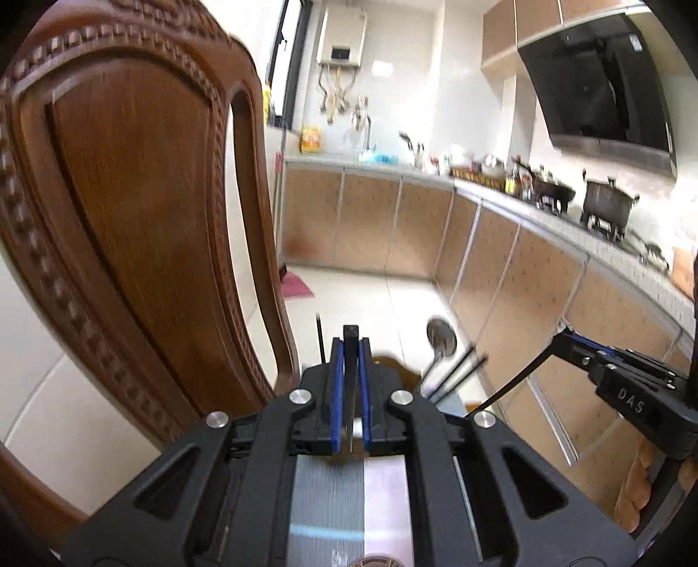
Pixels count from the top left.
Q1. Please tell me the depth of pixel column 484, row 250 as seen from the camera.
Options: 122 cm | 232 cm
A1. 122 cm

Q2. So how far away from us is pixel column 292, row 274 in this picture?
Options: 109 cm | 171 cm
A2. 171 cm

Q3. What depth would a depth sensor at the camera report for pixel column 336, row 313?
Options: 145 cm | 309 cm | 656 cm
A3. 145 cm

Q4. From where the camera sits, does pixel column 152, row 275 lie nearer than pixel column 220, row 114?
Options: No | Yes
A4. Yes

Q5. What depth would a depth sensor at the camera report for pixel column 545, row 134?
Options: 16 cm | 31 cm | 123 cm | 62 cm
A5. 123 cm

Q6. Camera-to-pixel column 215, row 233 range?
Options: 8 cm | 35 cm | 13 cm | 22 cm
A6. 22 cm

